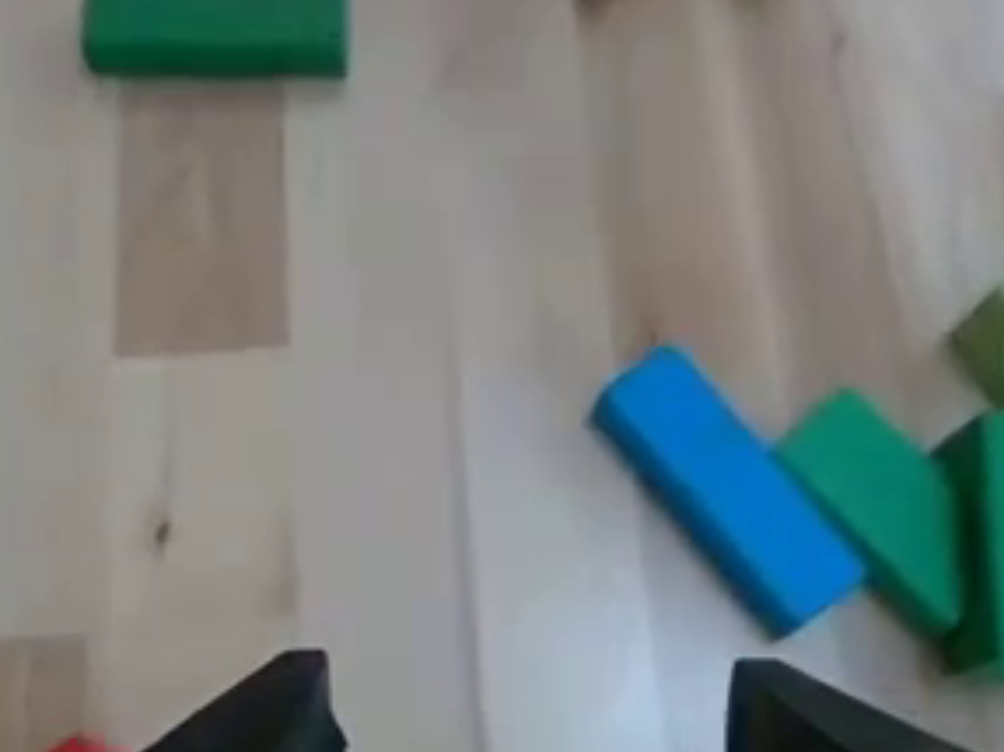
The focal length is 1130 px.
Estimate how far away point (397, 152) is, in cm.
31.9
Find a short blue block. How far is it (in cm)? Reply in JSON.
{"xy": [687, 445], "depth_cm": 27.9}
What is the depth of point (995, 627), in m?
0.26
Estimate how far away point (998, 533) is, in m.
0.26
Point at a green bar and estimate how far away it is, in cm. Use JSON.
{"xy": [176, 26], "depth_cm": 31.3}
